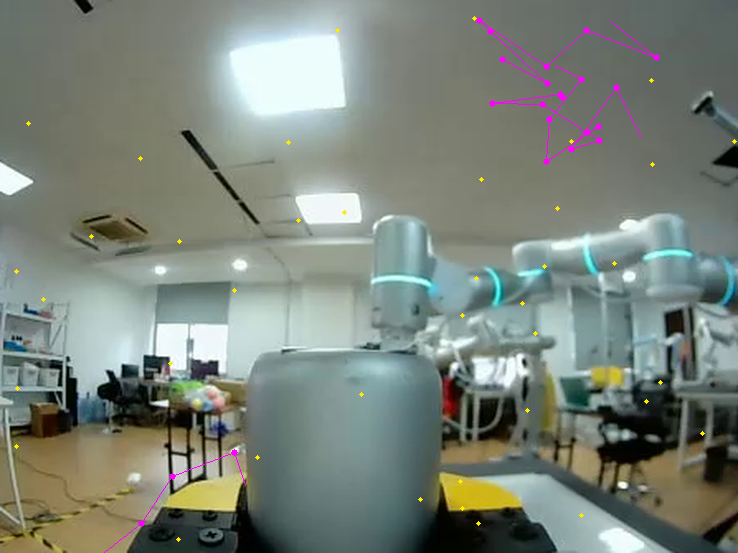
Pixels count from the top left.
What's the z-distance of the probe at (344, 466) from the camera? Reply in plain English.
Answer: Looks like 0.07 m.
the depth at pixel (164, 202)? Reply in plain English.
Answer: Approximately 3.06 m.
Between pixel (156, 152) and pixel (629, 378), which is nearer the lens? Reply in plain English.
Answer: It looks like pixel (156, 152) is nearer.
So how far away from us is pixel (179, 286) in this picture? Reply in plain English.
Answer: It's about 5.23 m away.
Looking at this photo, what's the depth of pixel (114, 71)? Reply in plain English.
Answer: That's 1.40 m.
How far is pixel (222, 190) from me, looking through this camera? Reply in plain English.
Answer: Maybe 3.02 m.
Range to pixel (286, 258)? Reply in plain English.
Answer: Estimated at 4.67 m.
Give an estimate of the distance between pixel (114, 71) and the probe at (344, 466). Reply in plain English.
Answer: Somewhere around 2.38 m.
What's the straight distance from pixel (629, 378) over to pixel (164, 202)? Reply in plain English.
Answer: 6.36 m or so.
